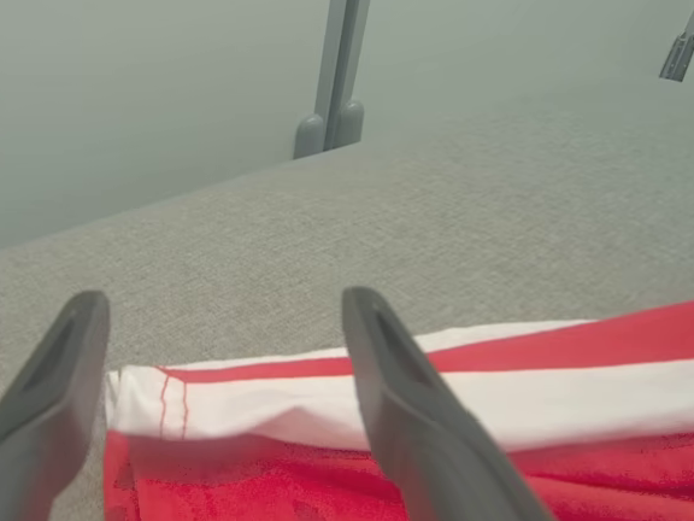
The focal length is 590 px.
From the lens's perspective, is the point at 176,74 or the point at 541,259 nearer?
the point at 541,259

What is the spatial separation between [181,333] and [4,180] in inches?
13.12

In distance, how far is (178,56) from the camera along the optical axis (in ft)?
1.65

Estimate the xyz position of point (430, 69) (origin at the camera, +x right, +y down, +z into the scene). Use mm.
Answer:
(105, -248, 792)

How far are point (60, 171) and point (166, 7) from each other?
0.17 meters

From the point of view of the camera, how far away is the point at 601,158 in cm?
40.5

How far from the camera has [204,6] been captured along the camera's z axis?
1.621 ft

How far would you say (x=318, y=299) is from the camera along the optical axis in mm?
233

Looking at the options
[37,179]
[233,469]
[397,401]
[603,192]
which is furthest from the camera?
[37,179]

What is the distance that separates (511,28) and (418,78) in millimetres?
180

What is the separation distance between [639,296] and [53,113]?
0.41 m

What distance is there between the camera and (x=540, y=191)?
34.5 centimetres

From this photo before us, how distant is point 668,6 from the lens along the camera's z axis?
3.763 ft

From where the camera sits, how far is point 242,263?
0.812 ft

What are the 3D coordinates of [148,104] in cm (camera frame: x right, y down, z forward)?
(-17.7, -14.0, 50.7)

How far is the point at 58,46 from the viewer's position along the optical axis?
41.6 centimetres

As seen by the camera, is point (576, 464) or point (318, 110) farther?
point (318, 110)
